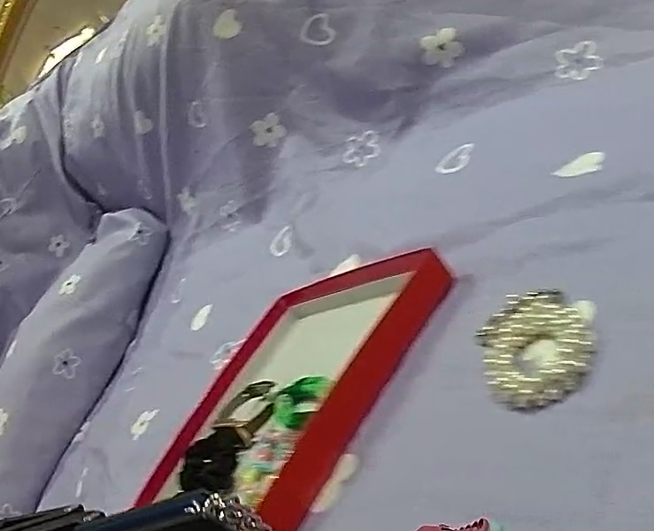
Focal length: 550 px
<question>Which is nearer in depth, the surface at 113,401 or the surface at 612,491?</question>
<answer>The surface at 612,491.</answer>
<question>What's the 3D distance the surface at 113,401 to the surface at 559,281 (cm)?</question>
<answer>65.0 centimetres.</answer>
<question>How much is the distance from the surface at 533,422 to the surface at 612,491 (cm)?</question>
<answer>5.6 centimetres.</answer>
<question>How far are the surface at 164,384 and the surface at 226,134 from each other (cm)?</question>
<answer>32.2 centimetres.</answer>
